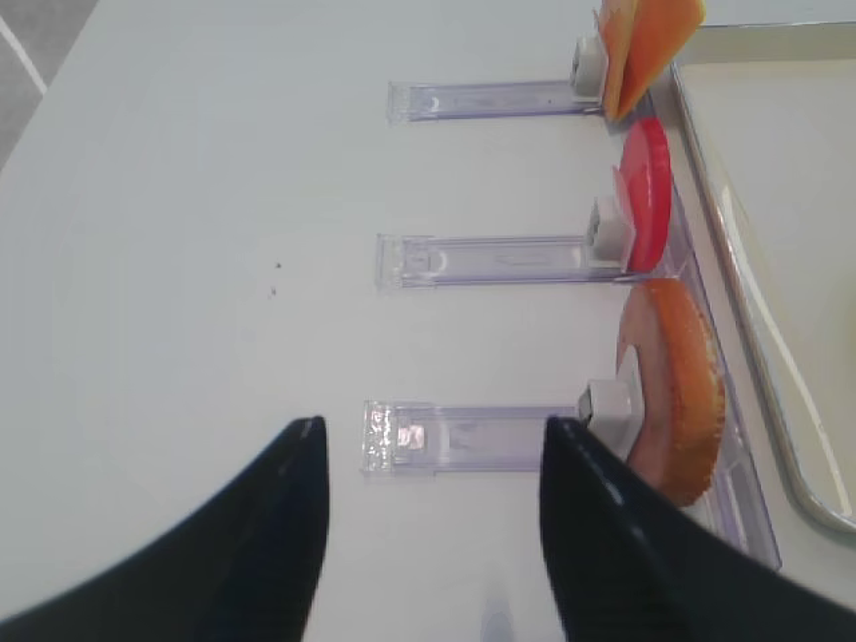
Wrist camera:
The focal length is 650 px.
**Question:** From the tips of the fingers, how far forward along the approach axis is the cheese at (646,40)?
**Answer:** Approximately 0.338 metres

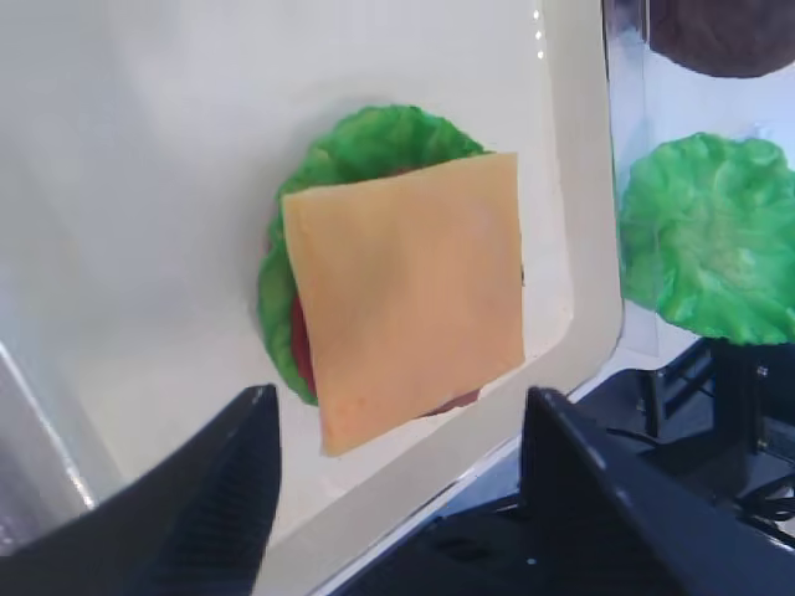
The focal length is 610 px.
**Question:** From the tips of the fingers, how far forward along the approach axis is the cheese at (410,292)?
**Answer:** Approximately 0.082 metres

